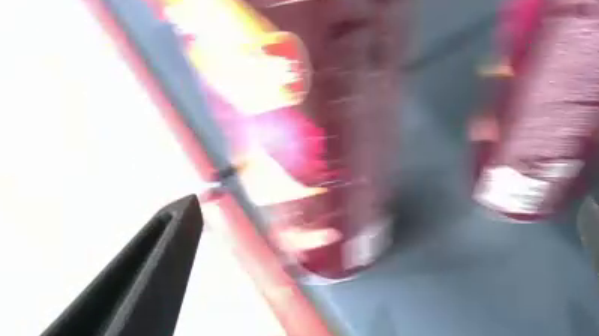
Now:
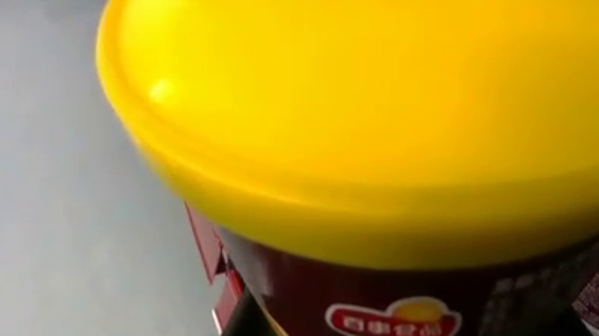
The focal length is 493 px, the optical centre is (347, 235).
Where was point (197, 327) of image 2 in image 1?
hidden
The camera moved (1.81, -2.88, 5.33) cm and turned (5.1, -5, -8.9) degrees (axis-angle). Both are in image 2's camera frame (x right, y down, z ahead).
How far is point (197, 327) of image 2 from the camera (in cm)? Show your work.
Same point in image 1: hidden, so can't triangulate
Estimated depth ≈ 115.7 cm
